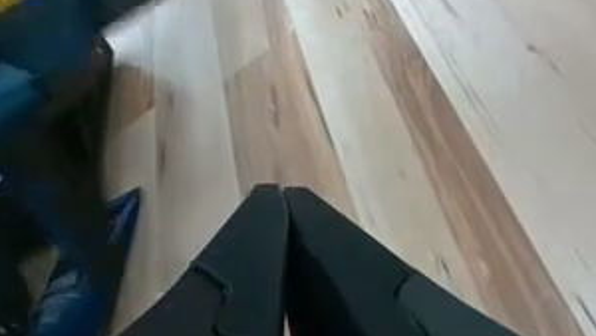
The range from the camera to the point at (557, 275) is 176 mm.
In this image, the depth of the point at (221, 108) is roughly 303 mm.
Taking the point at (481, 223) as the reference, the point at (104, 235) is farther away by 32 mm.
In this photo, of the point at (591, 215) and the point at (304, 136), the more distant one is the point at (304, 136).
The point at (583, 88) appears at a camera distance of 200 mm.
Taking depth into account, the point at (591, 215) and the point at (481, 223) are 29 mm apart.
